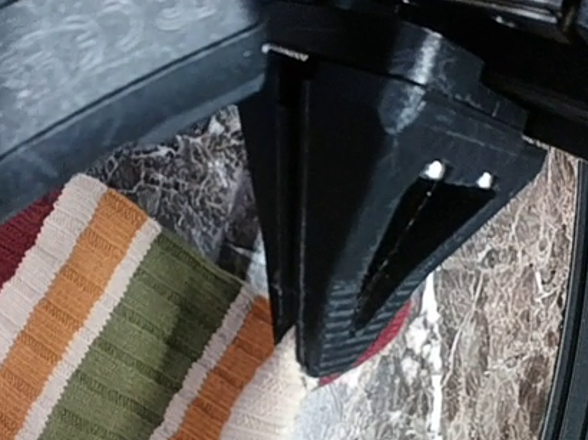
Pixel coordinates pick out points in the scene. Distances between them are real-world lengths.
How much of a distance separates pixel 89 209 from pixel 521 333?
0.647 feet

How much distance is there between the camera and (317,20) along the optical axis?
81 millimetres

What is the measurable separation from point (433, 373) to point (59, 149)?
0.181 m

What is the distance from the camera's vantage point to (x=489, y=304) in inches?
8.29

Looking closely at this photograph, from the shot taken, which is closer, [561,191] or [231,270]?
[231,270]

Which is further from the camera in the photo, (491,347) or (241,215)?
(491,347)

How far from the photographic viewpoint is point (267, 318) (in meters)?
0.154

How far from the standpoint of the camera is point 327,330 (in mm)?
110

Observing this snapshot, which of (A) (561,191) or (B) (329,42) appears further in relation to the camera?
(A) (561,191)

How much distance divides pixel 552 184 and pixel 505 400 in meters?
0.119

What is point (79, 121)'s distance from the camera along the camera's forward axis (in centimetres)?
4.8

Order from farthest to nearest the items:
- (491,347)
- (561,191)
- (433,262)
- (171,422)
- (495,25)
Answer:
(561,191) → (491,347) → (171,422) → (433,262) → (495,25)

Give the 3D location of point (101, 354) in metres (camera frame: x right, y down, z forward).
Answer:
(-0.058, 0.040, 0.136)

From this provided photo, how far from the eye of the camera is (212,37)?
0.054m

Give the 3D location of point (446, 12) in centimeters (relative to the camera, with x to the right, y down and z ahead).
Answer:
(2.6, -3.6, 7.7)

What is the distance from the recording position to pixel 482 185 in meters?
0.102

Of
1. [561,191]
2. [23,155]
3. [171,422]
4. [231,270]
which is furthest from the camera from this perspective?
[561,191]

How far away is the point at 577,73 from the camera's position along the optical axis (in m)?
0.067

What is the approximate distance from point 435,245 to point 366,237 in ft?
0.105

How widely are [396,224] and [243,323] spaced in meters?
0.061

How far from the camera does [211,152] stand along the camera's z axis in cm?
16.7

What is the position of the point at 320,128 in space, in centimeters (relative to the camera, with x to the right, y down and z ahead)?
(0.5, -1.6, 8.4)

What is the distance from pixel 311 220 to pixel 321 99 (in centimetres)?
2.4
